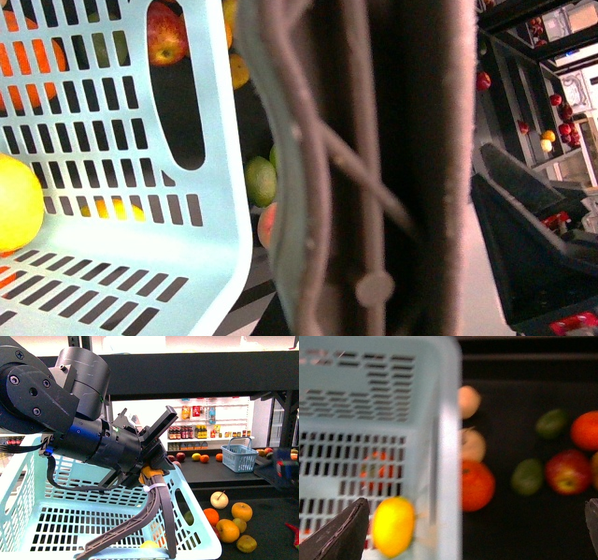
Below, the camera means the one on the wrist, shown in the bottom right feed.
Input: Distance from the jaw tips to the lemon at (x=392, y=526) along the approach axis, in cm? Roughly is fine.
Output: Counting only the direction the gripper points, the lemon at (x=392, y=526) is ahead of the jaw tips by 15 centimeters.
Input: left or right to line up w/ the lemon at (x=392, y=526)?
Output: To center on the lemon at (x=392, y=526), the arm must translate left.
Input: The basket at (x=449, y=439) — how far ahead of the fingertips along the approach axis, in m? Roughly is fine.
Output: Along the gripper's pointing direction, the basket at (x=449, y=439) lies ahead of the fingertips by 0.11 meters.
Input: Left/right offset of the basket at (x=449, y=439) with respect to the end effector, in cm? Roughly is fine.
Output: The off-center distance of the basket at (x=449, y=439) from the gripper centerline is 1 centimeter left.
